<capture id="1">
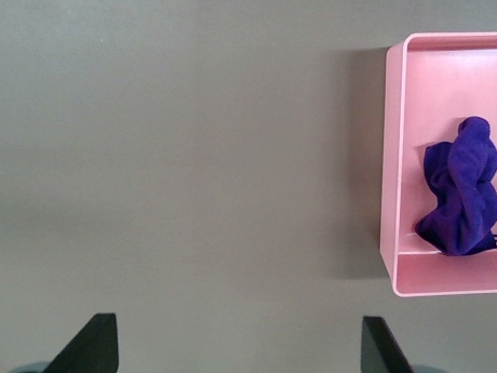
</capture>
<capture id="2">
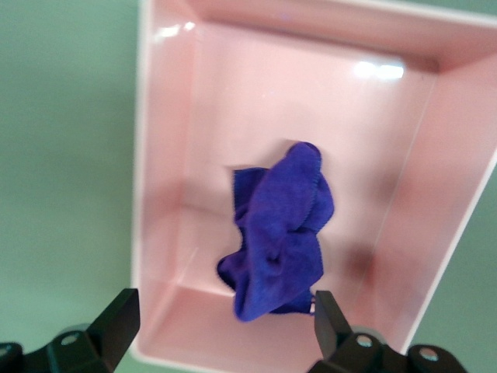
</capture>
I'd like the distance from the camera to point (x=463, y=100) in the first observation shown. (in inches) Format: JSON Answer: {"estimate_in": 21.7}
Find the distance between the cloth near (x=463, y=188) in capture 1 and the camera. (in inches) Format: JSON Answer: {"estimate_in": 20.5}
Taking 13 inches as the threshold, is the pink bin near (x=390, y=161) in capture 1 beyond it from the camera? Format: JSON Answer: {"estimate": true}
